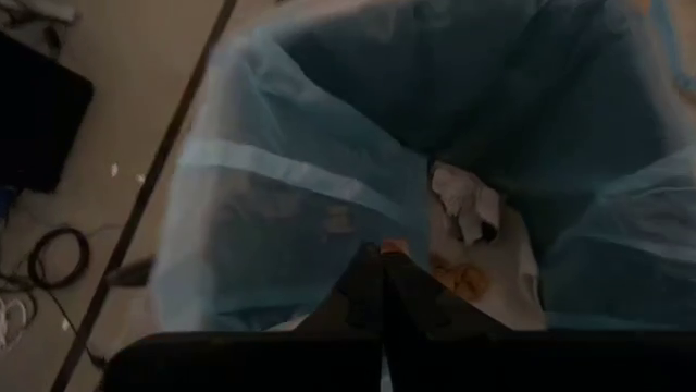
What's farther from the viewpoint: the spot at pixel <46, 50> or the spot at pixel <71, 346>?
spot at pixel <46, 50>

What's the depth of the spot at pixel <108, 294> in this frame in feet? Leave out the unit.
4.9

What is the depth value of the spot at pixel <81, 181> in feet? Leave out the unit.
5.5

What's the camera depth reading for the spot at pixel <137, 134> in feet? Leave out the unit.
5.4

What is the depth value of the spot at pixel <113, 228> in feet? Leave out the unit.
5.1

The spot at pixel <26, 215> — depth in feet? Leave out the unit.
5.6

